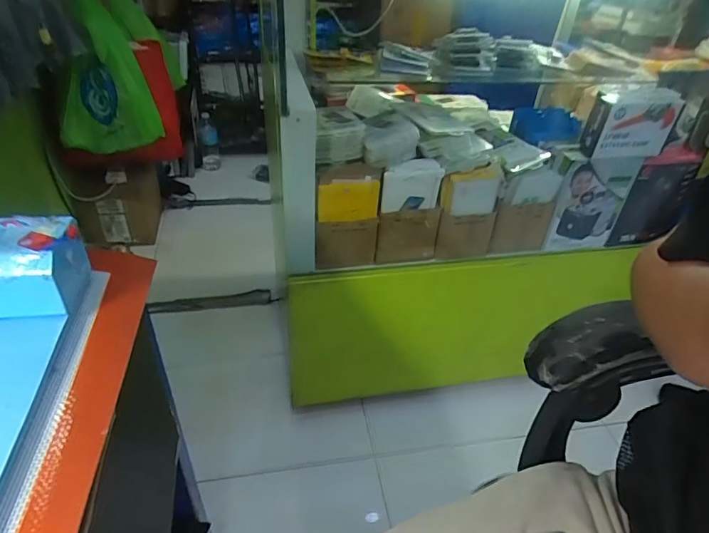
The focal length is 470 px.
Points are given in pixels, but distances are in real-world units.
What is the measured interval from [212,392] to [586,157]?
0.990 metres

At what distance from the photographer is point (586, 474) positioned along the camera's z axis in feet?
1.454

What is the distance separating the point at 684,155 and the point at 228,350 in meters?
1.184

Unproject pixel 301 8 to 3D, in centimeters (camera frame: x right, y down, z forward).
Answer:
(-9.7, -47.1, 85.2)

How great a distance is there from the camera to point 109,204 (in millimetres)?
1602

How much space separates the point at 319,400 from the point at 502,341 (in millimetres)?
459

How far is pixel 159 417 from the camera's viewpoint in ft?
1.456

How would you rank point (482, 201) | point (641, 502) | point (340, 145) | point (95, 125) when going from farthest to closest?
point (95, 125)
point (482, 201)
point (340, 145)
point (641, 502)

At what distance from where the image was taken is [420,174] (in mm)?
812

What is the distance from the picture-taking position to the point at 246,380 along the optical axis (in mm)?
1248

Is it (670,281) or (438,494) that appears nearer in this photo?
(670,281)

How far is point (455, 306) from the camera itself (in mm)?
1013

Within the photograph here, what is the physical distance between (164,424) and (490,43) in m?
0.937

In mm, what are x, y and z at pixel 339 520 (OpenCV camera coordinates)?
(-32, 554, 1018)

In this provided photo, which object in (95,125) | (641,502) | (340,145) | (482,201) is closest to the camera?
(641,502)

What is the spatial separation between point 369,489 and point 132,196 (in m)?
1.262

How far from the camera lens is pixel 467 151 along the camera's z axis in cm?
82.5

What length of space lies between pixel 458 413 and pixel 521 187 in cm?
58.4

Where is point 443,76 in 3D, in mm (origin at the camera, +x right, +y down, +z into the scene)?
(182, -390, 960)

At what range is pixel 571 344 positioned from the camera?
1.480ft

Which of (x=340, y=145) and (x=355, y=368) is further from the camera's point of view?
(x=355, y=368)

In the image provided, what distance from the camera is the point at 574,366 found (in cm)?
43.8

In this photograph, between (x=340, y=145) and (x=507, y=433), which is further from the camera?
(x=507, y=433)
